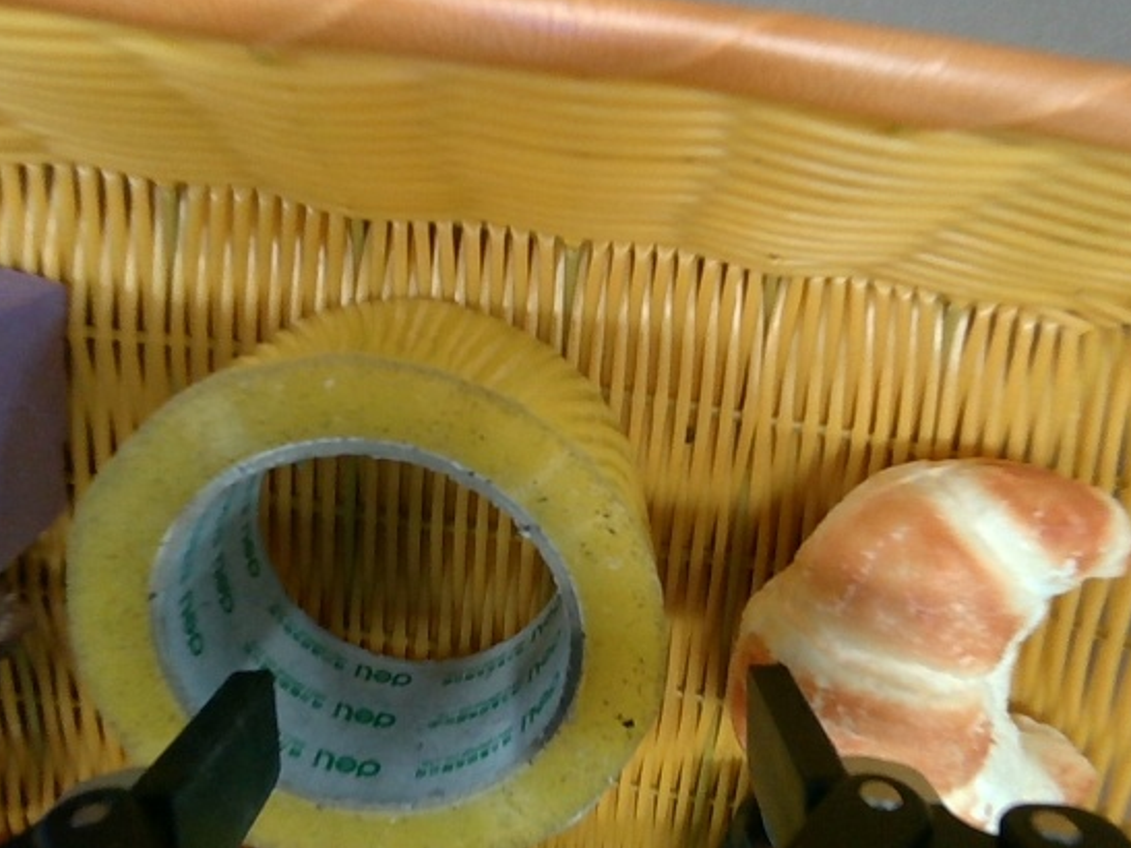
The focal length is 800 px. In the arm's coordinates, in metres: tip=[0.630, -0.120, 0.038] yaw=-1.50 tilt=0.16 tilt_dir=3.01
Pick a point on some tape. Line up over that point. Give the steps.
Tape: at (441, 766)
Spot straight below the gripper: (526, 591)
Error right in the image ≈ -0.017 m
Error up in the image ≈ -0.024 m
Image right, in the arm's axes = (cos(yaw), sin(yaw)) = (cos(-1.50), sin(-1.50)) = (0.071, -0.997)
Image up, in the arm's axes = (-sin(yaw), cos(yaw)) = (0.997, 0.071)
Move = error right · image right + error up · image up = -0.017 · (0.071, -0.997) + (-0.024) · (0.997, 0.071) = (-0.025, 0.015) m
Goal = tip + move = (0.630, -0.120) + (-0.025, 0.015) = (0.605, -0.105) m
Distance to move = √((-0.025)² + 0.015²) = 0.029 m
Lined up before the move (within 0.02 m)? 0.029 ≥ 0.02, so no
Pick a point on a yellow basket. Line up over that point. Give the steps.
Yellow basket: at (832, 251)
Spot straight below the gripper: (526, 591)
Error right in the image ≈ 0.063 m
Error up in the image ≈ 0.085 m
Image right, in the arm's axes = (cos(yaw), sin(yaw)) = (cos(-1.50), sin(-1.50)) = (0.071, -0.997)
Image up, in the arm's axes = (-sin(yaw), cos(yaw)) = (0.997, 0.071)
Move = error right · image right + error up · image up = 0.063 · (0.071, -0.997) + 0.085 · (0.997, 0.071) = (0.089, -0.057) m
Goal = tip + move = (0.630, -0.120) + (0.089, -0.057) = (0.719, -0.177) m
Distance to move = √(0.089² + (-0.057)²) = 0.106 m
Lined up before the move (within 0.02 m)? 0.106 ≥ 0.02, so no
